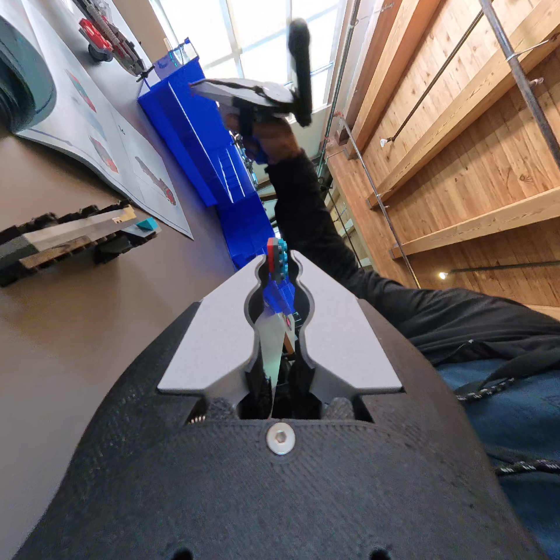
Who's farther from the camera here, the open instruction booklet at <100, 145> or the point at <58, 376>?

the open instruction booklet at <100, 145>

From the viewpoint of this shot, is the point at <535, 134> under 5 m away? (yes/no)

yes

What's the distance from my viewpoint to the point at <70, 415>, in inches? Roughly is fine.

3 in

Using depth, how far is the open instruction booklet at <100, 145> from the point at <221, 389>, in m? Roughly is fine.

0.20 m

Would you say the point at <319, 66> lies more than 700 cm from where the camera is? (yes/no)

no

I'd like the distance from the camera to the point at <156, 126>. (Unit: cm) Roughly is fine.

35 cm

